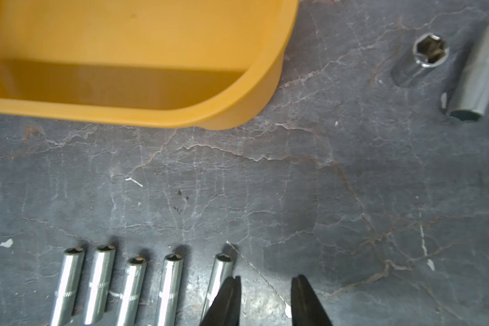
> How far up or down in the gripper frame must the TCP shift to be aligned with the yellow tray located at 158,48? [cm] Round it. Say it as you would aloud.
up by nine centimetres
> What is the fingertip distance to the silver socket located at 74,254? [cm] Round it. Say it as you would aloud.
fourteen centimetres
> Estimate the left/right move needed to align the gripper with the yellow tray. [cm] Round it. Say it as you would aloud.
left by eight centimetres
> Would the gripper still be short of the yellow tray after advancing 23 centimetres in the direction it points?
no
